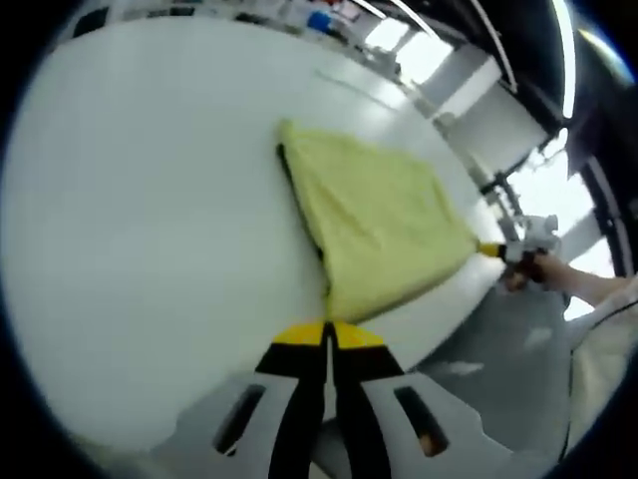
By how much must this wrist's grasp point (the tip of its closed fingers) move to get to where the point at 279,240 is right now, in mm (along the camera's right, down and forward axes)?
(-32, -46, 27)

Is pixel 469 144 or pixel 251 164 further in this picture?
pixel 469 144

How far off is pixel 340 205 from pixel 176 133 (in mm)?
170

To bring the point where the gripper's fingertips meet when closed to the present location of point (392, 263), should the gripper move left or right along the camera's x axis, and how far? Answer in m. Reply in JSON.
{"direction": "right", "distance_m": 0.061}

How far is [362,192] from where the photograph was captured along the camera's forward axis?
212 mm

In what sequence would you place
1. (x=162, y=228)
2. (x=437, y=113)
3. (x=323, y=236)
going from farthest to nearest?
(x=437, y=113) > (x=323, y=236) > (x=162, y=228)

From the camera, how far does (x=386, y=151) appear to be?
31.9 cm

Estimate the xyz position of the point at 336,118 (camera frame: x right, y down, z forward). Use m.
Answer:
(0.015, -0.190, 0.312)

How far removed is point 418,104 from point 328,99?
3.69 meters

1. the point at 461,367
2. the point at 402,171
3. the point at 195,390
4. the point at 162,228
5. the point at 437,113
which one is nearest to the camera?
the point at 195,390

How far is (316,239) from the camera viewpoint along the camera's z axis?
0.538 ft

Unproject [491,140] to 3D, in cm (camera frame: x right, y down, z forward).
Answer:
(344.9, -197.5, 311.8)

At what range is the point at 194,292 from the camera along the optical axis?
10.3 cm

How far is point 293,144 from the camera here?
0.640 feet

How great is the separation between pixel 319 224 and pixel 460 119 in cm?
522.7

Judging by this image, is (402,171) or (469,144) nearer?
(402,171)

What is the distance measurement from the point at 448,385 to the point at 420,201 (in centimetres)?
25.0

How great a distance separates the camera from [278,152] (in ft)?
0.65

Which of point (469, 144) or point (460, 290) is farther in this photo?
point (469, 144)

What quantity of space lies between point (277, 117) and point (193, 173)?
14.1cm

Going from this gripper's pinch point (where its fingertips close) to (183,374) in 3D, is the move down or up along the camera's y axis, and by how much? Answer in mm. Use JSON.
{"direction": "down", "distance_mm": 25}

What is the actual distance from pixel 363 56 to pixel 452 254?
262.9cm

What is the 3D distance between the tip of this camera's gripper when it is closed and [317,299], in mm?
20

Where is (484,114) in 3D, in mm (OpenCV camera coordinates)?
(3419, -2606, 3085)

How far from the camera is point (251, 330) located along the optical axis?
0.363ft

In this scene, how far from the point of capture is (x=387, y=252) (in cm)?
18.8

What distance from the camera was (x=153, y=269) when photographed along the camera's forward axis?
0.09m
